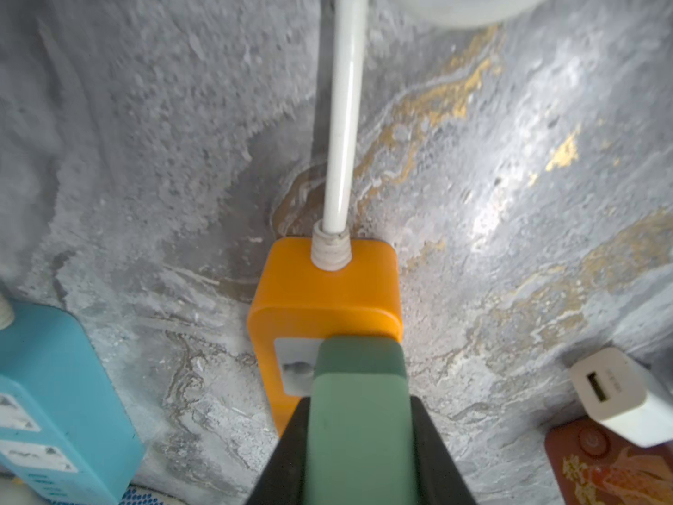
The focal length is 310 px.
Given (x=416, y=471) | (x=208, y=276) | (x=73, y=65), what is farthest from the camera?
(x=208, y=276)

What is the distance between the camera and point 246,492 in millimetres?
286

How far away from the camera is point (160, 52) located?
0.285ft

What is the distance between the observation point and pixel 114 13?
3.27 inches

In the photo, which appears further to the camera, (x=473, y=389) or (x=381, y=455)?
(x=473, y=389)

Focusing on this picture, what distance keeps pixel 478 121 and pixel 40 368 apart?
194 millimetres

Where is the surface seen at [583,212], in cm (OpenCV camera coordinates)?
(8.4, -1.3, 9.7)

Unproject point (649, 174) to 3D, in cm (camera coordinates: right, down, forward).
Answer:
(9.7, -2.2, 8.7)

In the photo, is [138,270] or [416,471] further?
[138,270]

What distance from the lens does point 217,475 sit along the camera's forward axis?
268mm

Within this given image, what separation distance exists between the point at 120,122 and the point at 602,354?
209mm

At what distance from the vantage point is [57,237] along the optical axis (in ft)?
0.43

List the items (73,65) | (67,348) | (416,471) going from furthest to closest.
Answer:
(67,348), (73,65), (416,471)

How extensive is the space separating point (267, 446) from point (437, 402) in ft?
0.41

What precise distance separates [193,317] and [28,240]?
2.64 inches

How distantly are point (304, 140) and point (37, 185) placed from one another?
0.10 metres

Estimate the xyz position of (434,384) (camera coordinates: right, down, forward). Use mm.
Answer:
(54, 66, 167)

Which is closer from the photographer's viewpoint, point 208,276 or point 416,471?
point 416,471

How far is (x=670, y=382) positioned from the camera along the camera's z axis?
0.476 feet

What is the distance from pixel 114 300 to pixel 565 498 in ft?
0.80

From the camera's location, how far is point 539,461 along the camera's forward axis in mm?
208

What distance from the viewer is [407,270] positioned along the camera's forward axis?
121 mm

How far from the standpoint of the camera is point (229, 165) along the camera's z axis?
10.4 cm
